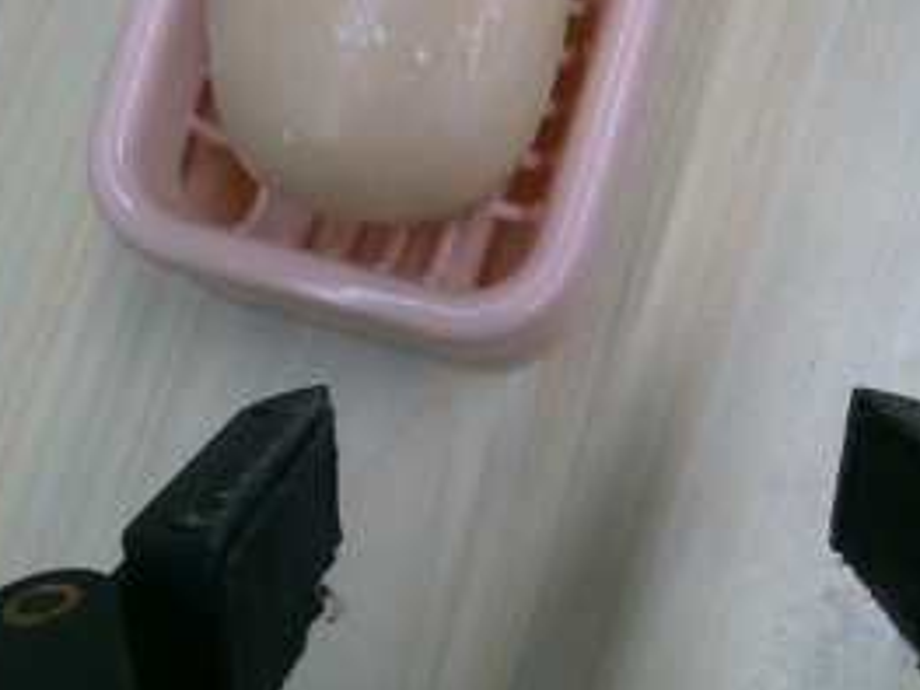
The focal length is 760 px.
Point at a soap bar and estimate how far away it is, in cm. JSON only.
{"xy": [383, 64], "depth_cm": 11.0}
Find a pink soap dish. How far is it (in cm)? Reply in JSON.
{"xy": [466, 285], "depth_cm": 12.8}
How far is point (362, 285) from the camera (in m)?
0.119
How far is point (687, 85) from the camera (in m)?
0.150
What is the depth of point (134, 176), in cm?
12.3
